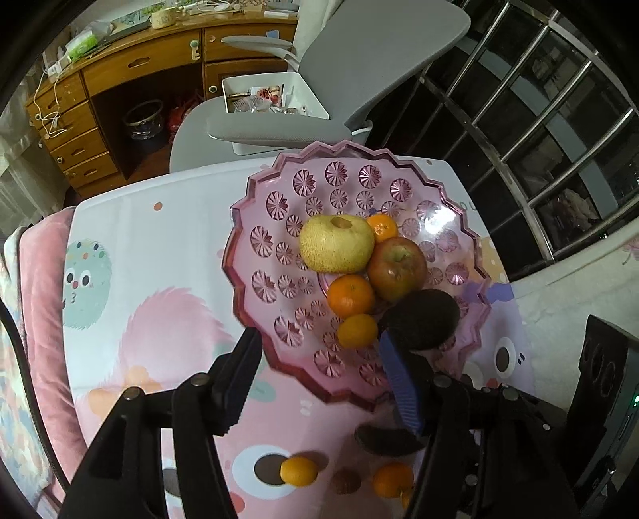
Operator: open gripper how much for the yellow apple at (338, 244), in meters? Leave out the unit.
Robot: 0.070
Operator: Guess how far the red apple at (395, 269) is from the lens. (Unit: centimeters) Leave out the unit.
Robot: 22.4
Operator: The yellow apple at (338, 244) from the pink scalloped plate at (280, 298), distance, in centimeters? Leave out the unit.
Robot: 6.9
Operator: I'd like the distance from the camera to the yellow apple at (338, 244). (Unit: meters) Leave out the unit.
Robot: 0.210
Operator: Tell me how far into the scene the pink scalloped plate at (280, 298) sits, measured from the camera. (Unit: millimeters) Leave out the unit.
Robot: 214
